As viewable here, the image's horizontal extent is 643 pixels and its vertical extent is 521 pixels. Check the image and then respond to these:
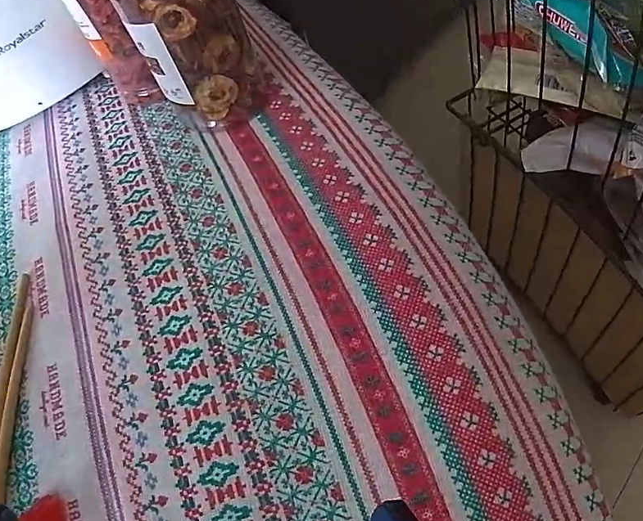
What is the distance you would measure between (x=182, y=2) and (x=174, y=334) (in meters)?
0.159

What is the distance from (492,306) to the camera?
0.199m

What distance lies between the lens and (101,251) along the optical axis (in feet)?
0.807

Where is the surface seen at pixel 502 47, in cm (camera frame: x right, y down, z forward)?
(14.7, -16.9, 35.3)

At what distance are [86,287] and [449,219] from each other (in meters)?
0.180

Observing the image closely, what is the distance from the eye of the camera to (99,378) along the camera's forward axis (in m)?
0.205

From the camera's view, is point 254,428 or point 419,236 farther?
point 419,236

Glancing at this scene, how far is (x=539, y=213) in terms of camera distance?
38.1cm

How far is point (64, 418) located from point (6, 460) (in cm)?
3.6

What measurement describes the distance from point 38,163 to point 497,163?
1.133 ft

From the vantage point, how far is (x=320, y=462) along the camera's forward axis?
173 millimetres

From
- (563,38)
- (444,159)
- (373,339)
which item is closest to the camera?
(373,339)

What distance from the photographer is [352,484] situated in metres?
0.166

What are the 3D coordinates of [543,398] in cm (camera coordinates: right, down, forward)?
(8.7, 4.6, 17.4)

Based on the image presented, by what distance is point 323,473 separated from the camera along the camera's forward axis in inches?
6.69

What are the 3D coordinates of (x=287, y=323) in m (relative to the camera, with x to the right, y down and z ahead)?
(-0.014, 0.026, 0.207)

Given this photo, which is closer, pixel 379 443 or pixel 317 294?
pixel 379 443

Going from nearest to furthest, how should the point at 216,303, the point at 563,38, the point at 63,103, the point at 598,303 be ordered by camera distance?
the point at 216,303 → the point at 563,38 → the point at 63,103 → the point at 598,303

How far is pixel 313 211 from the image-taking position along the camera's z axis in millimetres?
236

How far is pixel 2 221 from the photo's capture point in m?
0.275

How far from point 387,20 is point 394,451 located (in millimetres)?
625

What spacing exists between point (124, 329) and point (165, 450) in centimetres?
6.4

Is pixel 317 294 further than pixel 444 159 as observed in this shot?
No
